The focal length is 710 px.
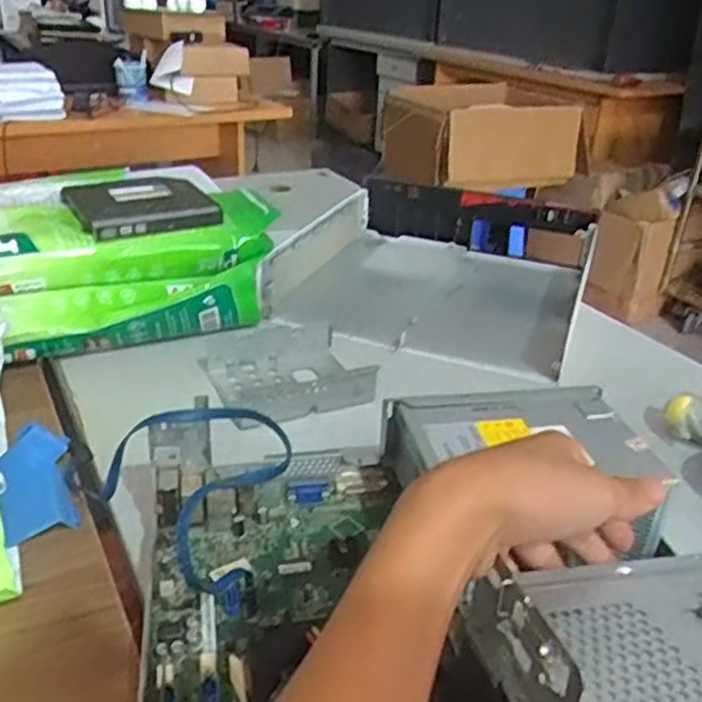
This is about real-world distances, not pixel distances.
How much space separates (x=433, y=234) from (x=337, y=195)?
26.0 cm

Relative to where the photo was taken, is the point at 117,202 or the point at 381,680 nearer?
the point at 381,680

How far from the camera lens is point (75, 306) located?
0.69m

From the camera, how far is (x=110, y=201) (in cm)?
75.1

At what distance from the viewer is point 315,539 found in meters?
0.48

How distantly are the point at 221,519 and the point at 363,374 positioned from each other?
206 mm

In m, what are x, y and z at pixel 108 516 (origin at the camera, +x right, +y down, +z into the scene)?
(-0.179, 0.122, 0.524)

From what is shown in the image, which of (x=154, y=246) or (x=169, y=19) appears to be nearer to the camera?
(x=154, y=246)

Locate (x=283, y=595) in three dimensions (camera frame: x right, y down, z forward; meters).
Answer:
(-0.042, 0.151, 0.439)

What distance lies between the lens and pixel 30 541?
1.569 feet

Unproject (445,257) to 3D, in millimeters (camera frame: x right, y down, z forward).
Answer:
(138, -136, 1038)

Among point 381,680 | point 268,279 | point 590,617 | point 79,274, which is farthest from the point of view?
point 268,279

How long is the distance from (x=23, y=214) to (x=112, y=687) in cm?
50.9

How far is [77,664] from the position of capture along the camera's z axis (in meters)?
0.40

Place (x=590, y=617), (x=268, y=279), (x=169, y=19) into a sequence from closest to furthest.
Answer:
1. (x=590, y=617)
2. (x=268, y=279)
3. (x=169, y=19)

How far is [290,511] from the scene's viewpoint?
0.51 metres

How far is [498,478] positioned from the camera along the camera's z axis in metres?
0.28

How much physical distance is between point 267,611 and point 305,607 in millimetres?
23

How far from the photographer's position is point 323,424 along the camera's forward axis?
0.64 m

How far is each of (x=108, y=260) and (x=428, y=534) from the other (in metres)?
0.53

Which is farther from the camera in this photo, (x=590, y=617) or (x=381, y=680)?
(x=590, y=617)

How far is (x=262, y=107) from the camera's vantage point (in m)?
2.11

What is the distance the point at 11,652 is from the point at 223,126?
1930mm
